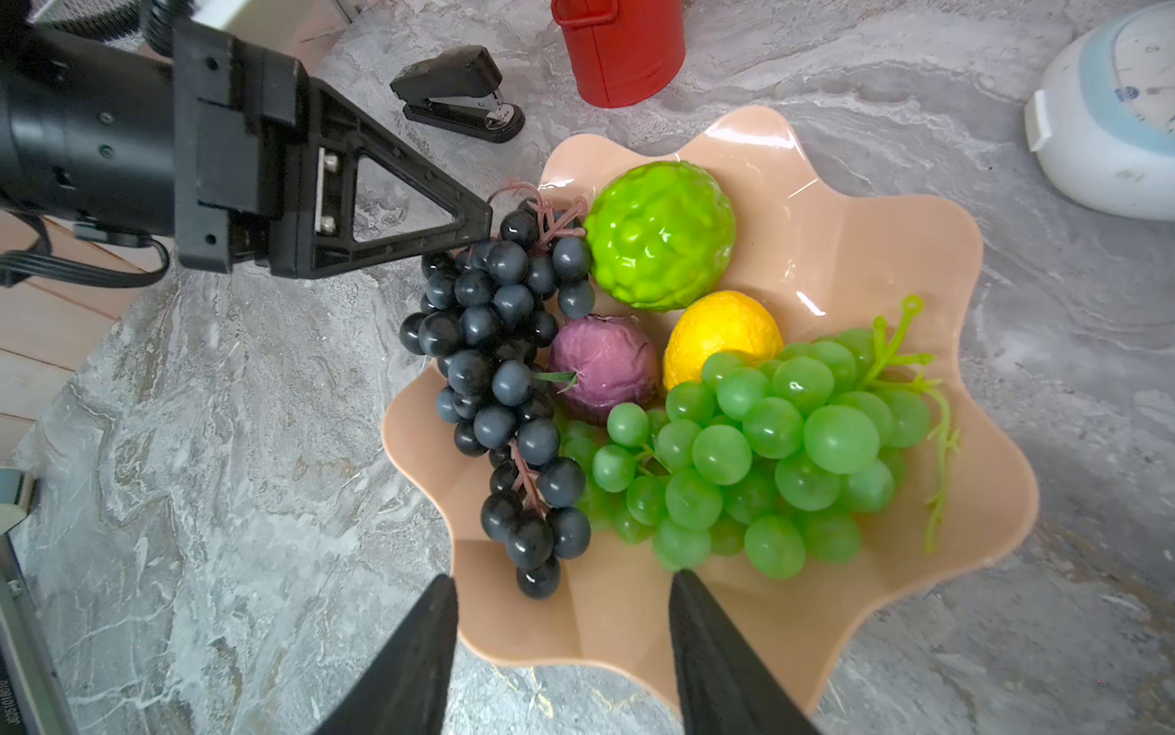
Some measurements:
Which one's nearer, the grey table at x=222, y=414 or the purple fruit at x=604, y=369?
The purple fruit
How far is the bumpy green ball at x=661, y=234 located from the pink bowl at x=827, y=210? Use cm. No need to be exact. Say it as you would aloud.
Eight centimetres
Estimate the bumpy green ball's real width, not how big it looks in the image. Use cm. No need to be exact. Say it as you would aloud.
Seven centimetres
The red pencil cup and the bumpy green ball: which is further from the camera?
The red pencil cup
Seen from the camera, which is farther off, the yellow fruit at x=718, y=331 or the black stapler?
The black stapler
